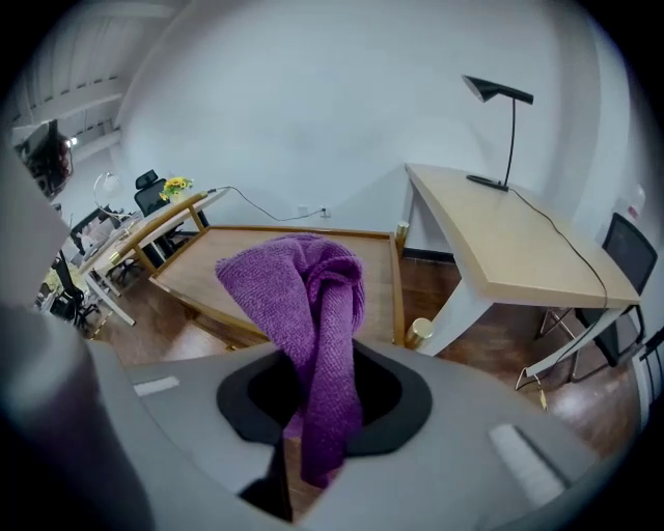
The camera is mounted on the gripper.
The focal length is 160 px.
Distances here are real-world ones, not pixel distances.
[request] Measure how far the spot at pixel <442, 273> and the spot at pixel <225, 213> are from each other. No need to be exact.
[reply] 2077 millimeters.
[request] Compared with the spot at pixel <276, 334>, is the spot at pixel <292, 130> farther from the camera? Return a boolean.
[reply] True
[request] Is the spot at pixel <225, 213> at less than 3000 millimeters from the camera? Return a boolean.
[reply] True
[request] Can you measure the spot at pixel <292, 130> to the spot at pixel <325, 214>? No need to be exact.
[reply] 641 millimeters.
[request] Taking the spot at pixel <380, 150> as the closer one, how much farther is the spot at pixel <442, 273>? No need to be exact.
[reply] 204 millimeters.
